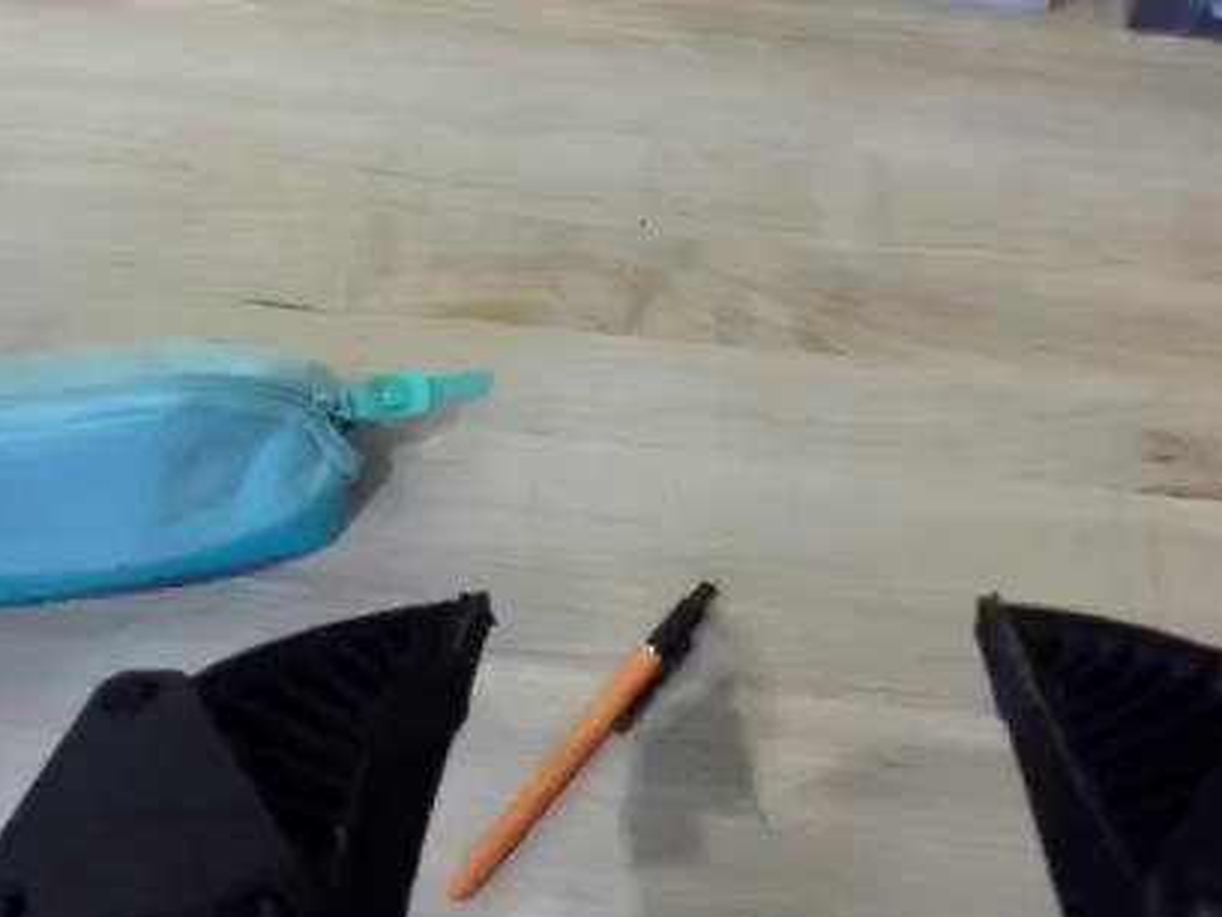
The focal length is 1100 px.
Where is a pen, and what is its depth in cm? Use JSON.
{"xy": [666, 645], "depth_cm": 40.7}
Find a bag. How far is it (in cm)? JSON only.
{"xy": [55, 474], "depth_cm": 36.2}
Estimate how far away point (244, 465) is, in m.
0.383
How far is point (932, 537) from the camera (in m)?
0.421
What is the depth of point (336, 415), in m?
0.395
